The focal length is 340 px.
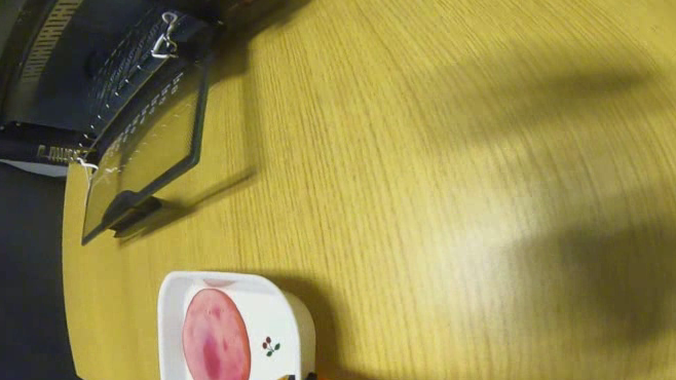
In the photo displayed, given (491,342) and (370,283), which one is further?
(370,283)

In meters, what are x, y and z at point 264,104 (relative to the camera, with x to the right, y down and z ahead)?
(-0.048, -0.069, 0.221)

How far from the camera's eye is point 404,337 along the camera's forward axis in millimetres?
143

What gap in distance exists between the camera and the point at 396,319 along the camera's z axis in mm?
147

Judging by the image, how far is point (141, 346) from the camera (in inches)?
11.49

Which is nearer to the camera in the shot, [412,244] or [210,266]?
[412,244]

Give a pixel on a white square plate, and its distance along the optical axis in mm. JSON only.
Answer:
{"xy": [271, 320], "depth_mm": 163}

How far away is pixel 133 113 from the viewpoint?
26.5 cm

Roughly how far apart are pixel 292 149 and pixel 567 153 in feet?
0.487

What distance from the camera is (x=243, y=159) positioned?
0.225 m

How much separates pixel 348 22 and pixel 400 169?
121 millimetres

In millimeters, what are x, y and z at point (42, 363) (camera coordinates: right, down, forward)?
(-833, 504, 539)

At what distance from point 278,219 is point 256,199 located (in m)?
0.025

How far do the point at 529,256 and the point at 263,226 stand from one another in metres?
0.151

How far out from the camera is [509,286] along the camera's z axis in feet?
0.400

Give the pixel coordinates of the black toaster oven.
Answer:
[127,23]

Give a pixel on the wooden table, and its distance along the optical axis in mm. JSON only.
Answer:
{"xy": [518, 177], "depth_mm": 128}

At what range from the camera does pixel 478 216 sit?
0.444 ft

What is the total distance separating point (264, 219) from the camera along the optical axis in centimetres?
20.5

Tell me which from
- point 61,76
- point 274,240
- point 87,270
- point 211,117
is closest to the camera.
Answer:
point 274,240
